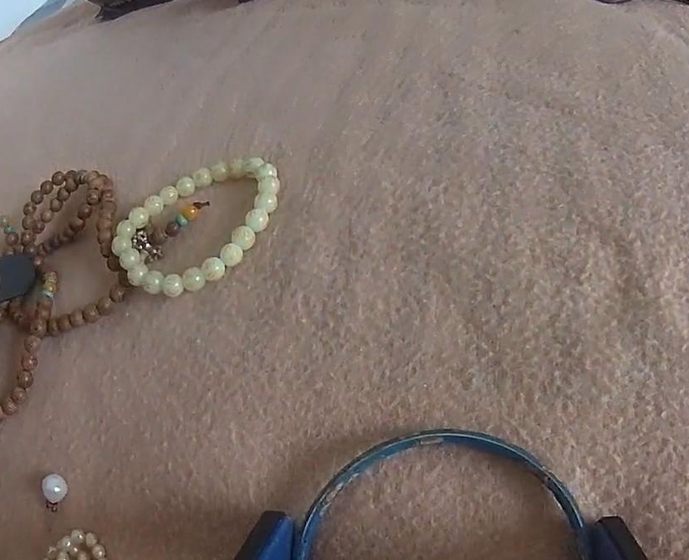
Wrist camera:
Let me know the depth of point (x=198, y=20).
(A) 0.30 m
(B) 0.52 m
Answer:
A
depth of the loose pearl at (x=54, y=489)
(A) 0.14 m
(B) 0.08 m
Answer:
A
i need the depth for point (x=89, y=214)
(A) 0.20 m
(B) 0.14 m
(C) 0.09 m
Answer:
A
